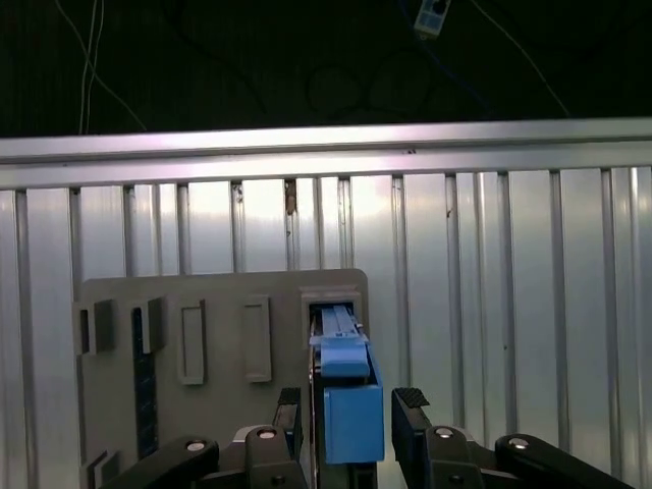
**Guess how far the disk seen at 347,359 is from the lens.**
~0.146 meters

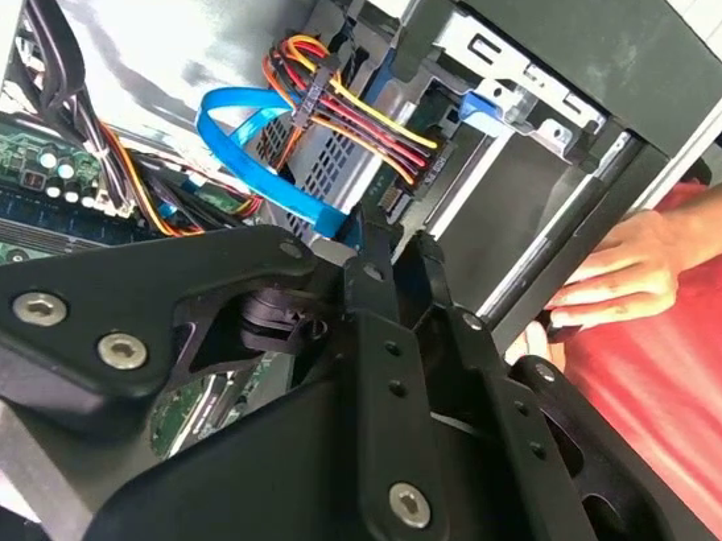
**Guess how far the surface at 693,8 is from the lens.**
~0.388 meters

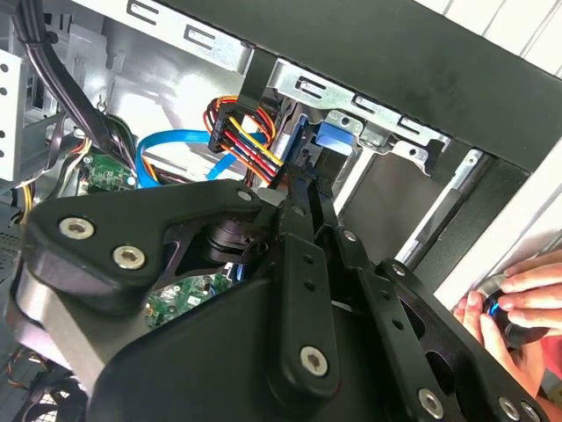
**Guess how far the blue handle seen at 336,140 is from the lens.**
~0.159 meters

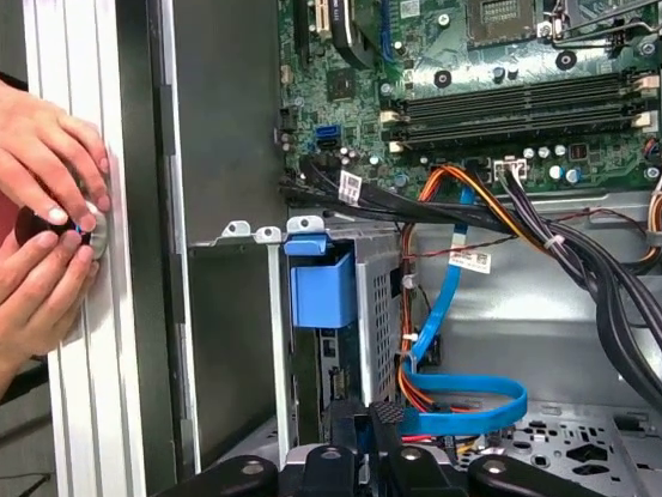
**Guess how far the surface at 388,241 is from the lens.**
~0.263 meters

